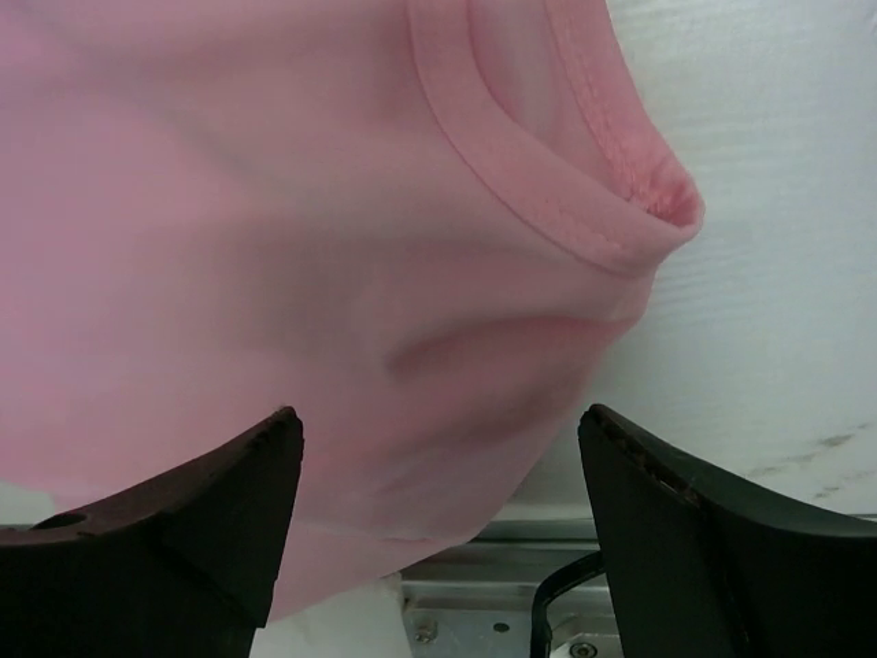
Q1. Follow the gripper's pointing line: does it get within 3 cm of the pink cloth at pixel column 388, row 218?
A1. No.

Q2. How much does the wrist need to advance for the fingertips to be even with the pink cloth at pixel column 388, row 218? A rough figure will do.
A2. Approx. 4 cm.

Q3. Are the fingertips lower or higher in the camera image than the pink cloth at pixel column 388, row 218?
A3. Lower.

